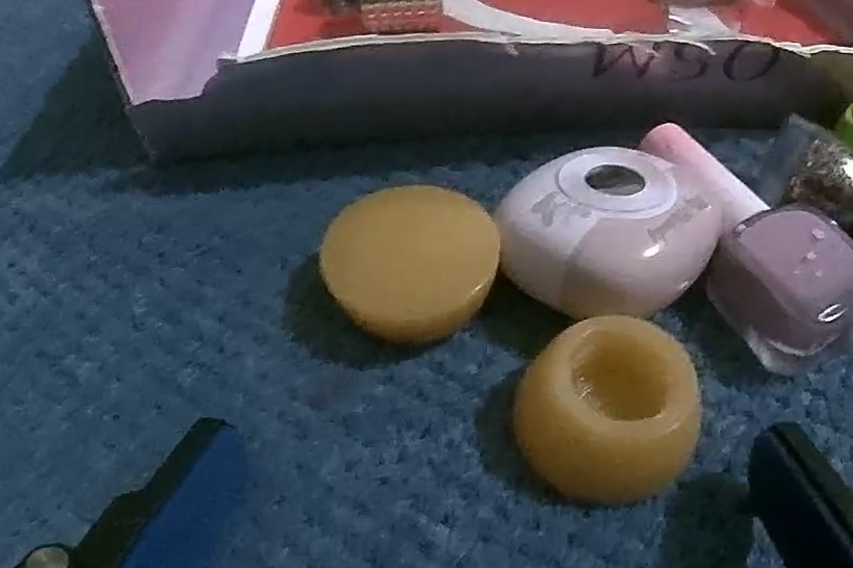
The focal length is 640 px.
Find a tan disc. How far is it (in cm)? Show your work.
Pixel: (410, 262)
Opposite edges: (319, 264), (497, 264)
Size in pixels = 497 - 319 = 178 px
True size ~ 3.7 cm
Depth = focal length * true size / size in pixels = 640 * 3.7 / 178 = 13.3 cm
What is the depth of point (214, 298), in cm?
14.0
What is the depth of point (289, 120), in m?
0.165
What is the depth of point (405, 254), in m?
0.132
